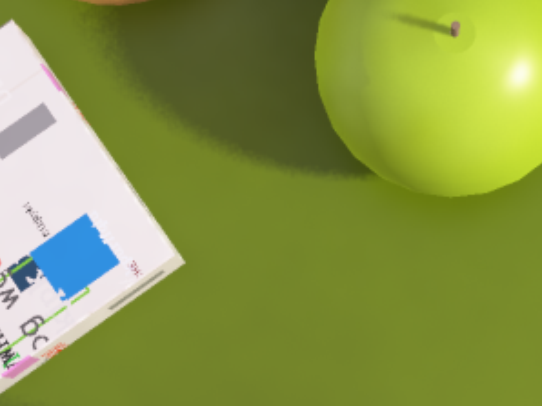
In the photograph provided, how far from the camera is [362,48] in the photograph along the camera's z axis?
1.805ft

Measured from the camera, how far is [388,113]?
550mm

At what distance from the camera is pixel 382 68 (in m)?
0.547

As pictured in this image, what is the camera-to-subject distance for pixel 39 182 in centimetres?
59.4

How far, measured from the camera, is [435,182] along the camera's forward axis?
1.850ft

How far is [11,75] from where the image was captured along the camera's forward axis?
0.599m

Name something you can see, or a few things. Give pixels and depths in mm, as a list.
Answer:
- box (2, 208): 594 mm
